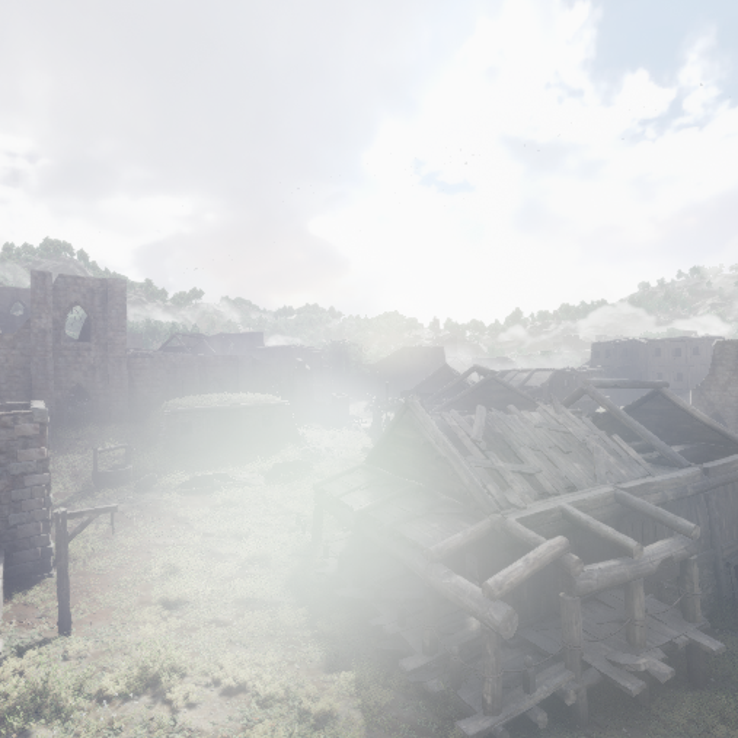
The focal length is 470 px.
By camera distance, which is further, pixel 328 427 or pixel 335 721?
pixel 328 427

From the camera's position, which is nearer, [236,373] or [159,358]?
[159,358]

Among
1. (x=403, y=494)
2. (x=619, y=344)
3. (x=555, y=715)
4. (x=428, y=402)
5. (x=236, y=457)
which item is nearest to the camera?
(x=555, y=715)

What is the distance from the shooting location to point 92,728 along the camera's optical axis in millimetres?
8669

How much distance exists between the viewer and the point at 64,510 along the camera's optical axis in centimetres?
1252

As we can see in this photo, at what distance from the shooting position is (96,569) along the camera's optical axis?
1632 cm

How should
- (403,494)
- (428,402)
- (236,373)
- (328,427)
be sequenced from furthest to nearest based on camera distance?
(328,427) → (236,373) → (428,402) → (403,494)

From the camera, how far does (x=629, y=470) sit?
16.7 m

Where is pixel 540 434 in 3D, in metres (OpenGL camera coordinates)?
(6.44, -2.53, -17.47)

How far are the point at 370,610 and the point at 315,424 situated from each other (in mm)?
29082

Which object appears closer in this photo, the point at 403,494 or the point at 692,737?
the point at 692,737

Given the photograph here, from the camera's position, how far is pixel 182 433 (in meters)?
32.9

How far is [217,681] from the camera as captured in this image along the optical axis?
35.4 ft

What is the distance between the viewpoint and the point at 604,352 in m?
55.0

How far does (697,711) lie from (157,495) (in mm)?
23064

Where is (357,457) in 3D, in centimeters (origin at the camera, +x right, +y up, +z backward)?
(-80, -619, -3172)

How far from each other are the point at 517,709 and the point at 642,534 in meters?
8.10

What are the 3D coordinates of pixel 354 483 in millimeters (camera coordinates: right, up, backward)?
(-602, -4805, -19098)

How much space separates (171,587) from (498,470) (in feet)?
37.2

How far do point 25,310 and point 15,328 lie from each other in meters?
11.6

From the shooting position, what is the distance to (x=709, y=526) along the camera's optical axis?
55.3ft

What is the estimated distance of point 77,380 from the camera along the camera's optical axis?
3389 cm

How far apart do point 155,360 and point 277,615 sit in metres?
27.7
